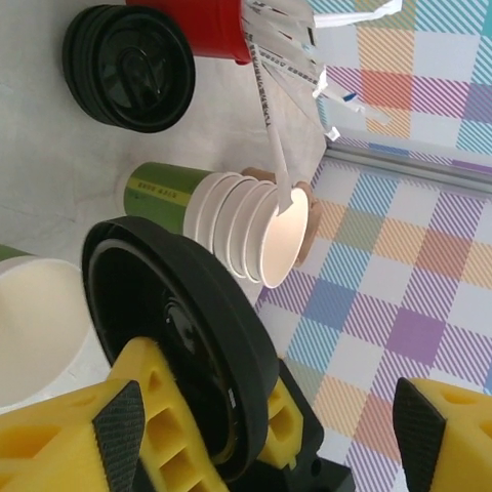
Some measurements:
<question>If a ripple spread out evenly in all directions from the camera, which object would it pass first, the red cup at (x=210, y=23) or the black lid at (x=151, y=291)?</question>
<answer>The black lid</answer>
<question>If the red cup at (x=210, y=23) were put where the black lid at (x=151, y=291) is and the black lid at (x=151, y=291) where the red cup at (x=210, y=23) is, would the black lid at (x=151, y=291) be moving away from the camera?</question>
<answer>Yes</answer>
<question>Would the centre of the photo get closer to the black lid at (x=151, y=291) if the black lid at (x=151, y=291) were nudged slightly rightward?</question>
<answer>Yes</answer>
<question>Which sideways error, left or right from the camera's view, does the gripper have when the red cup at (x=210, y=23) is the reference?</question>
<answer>Right</answer>
